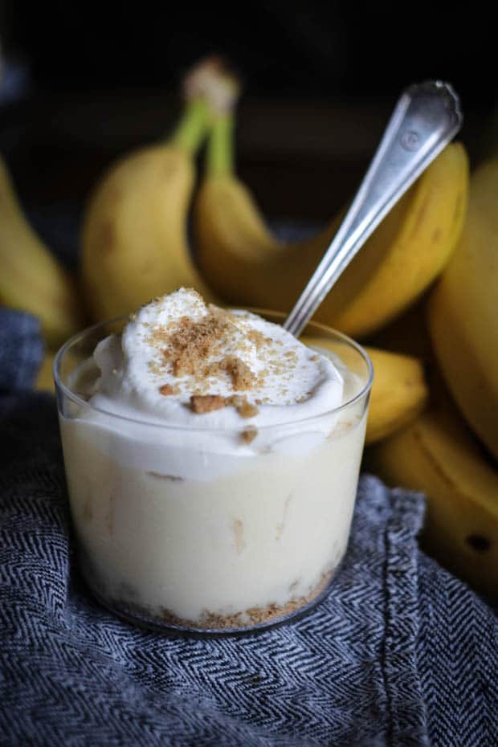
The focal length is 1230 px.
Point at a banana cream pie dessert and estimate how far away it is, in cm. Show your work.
Location: (212, 467)
Endpoints: (193, 291), (219, 628)
Apparent size = √((219 - 193)² + (628 - 291)²) = 338 px
Real size ≈ 9.0 cm
Distance from the camera = focal length × real size / apparent size = 1230 × 9.0 / 338 = 32.8 cm
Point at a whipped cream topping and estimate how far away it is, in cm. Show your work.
Location: (210, 368)
Endpoints: (95, 356), (343, 382)
Apparent size = √((343 - 95)² + (382 - 356)²) = 249 px
Real size ≈ 6.6 cm
Distance from the camera = focal length × real size / apparent size = 1230 × 6.6 / 249 = 32.6 cm
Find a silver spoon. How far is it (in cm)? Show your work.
Location: (385, 181)
Endpoints: (291, 331), (447, 85)
Apparent size = √((447 - 291)² + (331 - 85)²) = 291 px
Real size ≈ 9.5 cm
Distance from the camera = focal length × real size / apparent size = 1230 × 9.5 / 291 = 40.2 cm
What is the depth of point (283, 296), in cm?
44.4
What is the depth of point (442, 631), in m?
0.361
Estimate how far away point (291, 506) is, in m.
0.328
